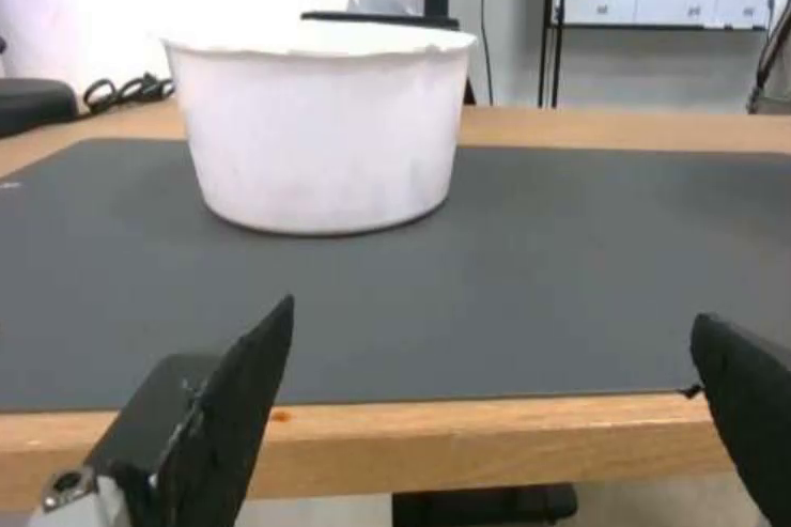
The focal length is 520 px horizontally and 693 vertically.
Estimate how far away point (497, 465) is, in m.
0.231
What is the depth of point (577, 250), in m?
0.361
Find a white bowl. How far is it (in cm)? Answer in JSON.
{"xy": [324, 128], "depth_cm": 31.9}
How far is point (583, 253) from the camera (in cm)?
35.5
